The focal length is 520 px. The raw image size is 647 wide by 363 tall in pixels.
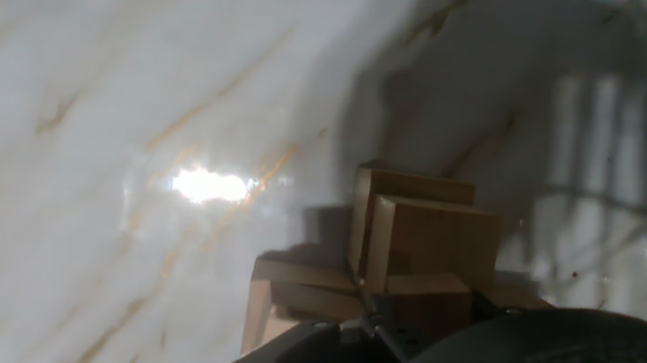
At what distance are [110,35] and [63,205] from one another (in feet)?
0.349

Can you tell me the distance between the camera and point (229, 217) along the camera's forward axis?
13.02 inches

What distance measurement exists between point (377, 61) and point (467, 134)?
0.075 metres

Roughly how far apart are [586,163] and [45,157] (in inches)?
13.55

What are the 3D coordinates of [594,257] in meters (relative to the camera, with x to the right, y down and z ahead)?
(0.184, 0.052, 0.353)

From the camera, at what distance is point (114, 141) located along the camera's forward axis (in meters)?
0.323

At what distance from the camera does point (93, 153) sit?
32.2cm

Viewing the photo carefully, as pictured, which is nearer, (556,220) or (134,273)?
(134,273)

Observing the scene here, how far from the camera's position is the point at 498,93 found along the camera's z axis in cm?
34.1

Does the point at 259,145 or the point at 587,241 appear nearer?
the point at 259,145

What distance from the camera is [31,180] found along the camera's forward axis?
320 millimetres

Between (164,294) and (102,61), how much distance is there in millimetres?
147

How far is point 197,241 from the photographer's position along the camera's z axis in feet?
1.083

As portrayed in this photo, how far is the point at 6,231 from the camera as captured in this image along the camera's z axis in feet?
1.050

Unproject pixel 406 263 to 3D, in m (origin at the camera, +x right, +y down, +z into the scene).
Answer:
(0.037, 0.036, 0.231)

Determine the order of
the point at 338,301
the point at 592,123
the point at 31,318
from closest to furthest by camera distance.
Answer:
the point at 338,301 < the point at 31,318 < the point at 592,123

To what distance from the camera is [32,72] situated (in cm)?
31.6

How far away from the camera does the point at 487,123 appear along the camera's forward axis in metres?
0.341

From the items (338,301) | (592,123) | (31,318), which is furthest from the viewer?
(592,123)

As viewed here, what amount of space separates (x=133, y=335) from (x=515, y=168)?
0.268 meters

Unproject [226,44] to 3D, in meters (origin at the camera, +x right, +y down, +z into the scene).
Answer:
(-0.060, -0.084, 0.325)

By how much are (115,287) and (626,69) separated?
360mm
